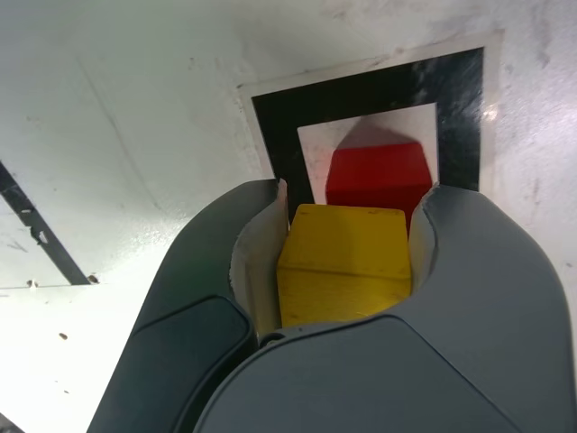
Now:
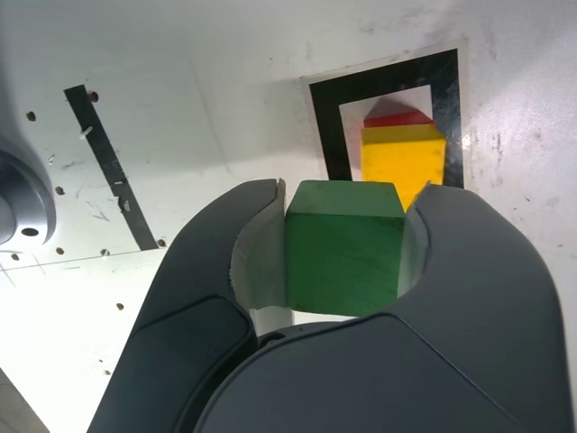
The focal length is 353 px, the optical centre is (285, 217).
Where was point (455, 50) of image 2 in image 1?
[481, 49]
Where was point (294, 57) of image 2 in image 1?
[225, 56]
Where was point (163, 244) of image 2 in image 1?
[95, 281]
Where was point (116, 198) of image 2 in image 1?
[28, 228]
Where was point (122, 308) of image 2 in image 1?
[65, 337]
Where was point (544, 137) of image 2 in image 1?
out of view
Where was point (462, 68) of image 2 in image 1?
[489, 77]
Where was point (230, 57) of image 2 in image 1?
[133, 54]
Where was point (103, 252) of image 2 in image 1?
[29, 283]
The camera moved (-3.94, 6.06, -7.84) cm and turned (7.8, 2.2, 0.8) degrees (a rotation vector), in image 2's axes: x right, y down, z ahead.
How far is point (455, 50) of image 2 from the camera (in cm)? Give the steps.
Match in image 1: (481, 49)
Lens distortion: small
With the camera's turn undone = (481, 49) rotated by (-7.8, -2.2, -0.8) degrees = (452, 105)
Parallax in y = 105 − 50 = 55 px
Pixels from centre = 105 − 217 = -112 px
Depth = (focal length × move down − pixels from centre × move ahead) ÷ parallax = (353 × 6.06 − (-112) × (-7.84)) ÷ 55 = (2139.18 − 878.08) ÷ 55 = 1261.1 ÷ 55 = 22.9 cm
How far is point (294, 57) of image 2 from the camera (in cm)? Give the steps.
Match in image 1: (225, 56)
Lens distortion: small
With the camera's turn undone = (225, 56) rotated by (-7.8, -2.2, -0.8) degrees = (212, 111)
Parallax in x = 212 − 294 = -82 px
Pixels from centre = 212 − 285 = -73 px
Depth = (focal length × move right − pixels from centre × move ahead) ÷ parallax = (353 × (-3.94) − (-73) × (-7.84)) ÷ (-82) = (-1390.82 − 572.32) ÷ (-82) = -1963.14 ÷ (-82) = 23.9 cm
